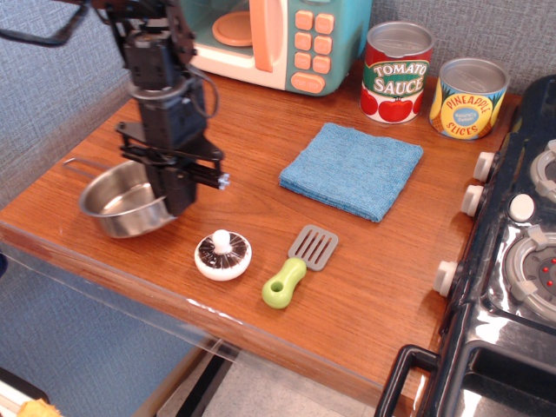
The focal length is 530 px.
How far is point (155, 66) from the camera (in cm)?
35.7
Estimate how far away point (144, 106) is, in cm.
38.0
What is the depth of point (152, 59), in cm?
35.4
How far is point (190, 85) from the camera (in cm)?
38.8
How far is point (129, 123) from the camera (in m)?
0.424
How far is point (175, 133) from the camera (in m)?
0.389
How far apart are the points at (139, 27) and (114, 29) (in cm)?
2.8
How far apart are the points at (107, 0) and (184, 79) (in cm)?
9.2
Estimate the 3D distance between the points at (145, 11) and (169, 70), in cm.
4.9
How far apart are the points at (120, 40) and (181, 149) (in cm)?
8.5
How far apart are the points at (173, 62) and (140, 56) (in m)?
0.023
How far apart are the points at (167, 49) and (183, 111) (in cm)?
5.1
